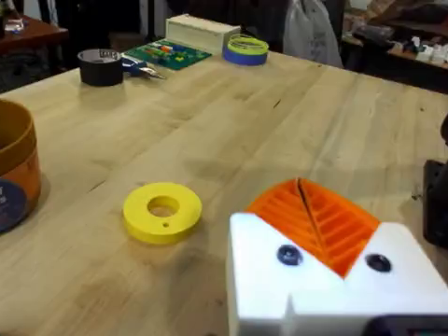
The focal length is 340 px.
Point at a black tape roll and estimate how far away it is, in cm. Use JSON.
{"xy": [101, 68], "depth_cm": 65.6}
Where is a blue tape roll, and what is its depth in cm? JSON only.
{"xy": [245, 59], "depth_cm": 85.7}
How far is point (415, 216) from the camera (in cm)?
44.4
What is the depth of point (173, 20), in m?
0.966
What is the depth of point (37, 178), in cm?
37.5
